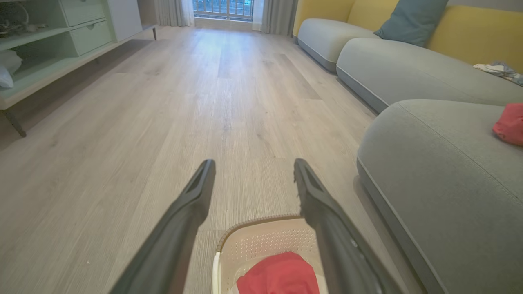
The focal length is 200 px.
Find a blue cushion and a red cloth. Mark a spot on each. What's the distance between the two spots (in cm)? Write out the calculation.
Blue cushion: at (409, 27), depth ~ 147.0 cm
Red cloth: at (282, 275), depth ~ 41.6 cm
Offset across the image ~ 158.5 cm
Depth offset = 147.0 - 41.6 = 105.4 cm
Total distance = sqrt(offset across the image**2 + depth offset**2) = sqrt(158.5**2 + 105.4**2) = 190.3 cm
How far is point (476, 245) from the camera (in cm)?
32.6
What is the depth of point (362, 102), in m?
1.40
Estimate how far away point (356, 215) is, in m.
0.64
